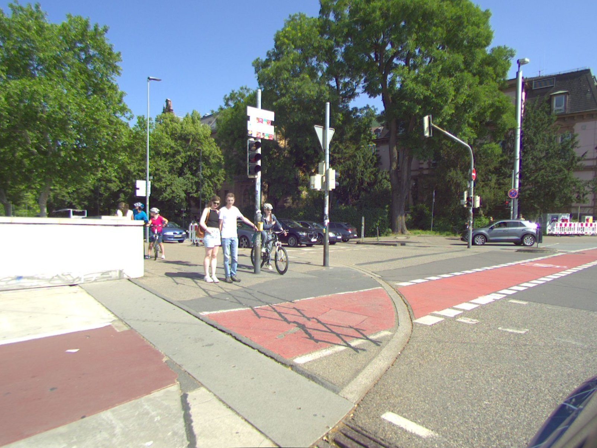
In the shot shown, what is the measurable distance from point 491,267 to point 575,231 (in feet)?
75.6

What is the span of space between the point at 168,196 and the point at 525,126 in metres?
36.1

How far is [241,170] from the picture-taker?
34258 mm

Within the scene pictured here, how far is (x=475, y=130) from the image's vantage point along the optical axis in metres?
29.1

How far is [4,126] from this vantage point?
82.6 feet

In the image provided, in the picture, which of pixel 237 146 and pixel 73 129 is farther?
pixel 237 146

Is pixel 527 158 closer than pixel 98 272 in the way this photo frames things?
No

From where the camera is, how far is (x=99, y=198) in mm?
67687

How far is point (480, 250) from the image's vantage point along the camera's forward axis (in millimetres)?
18774

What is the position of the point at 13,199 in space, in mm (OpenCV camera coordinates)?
(-27421, -2233, 33951)

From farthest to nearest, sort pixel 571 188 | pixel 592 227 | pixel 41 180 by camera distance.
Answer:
pixel 592 227 → pixel 571 188 → pixel 41 180

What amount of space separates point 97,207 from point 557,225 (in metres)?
65.7

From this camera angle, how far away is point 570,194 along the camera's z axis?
2909cm

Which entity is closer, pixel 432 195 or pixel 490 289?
pixel 490 289

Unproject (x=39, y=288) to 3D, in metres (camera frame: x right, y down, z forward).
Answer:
(-4.21, 1.02, 5.78)

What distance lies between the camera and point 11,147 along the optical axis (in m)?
31.8

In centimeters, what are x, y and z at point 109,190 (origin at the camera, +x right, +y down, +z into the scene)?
(-2841, -480, 5402)

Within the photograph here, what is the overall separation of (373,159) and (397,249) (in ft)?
86.9

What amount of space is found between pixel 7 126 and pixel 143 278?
92.8 ft

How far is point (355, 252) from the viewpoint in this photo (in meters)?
16.8

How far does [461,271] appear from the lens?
430 inches

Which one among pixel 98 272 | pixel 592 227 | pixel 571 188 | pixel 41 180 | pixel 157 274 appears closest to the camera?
pixel 98 272

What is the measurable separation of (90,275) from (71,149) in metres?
27.4
